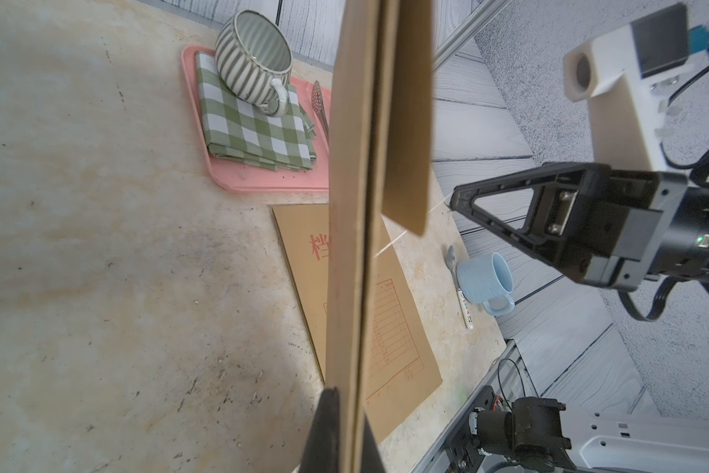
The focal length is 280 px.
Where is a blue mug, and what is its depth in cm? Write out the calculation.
Location: (483, 279)
Opposite edges: (463, 294), (512, 278)
Size in the image = sqrt((512 - 463)**2 + (294 - 278)**2) = 52 px
Actual size ~ 11.9 cm
Depth = focal length * actual size / size in the image = 280 * 11.9 / 52 = 64.1 cm
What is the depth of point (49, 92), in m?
0.28
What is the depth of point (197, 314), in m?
0.29
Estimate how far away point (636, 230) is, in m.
0.15
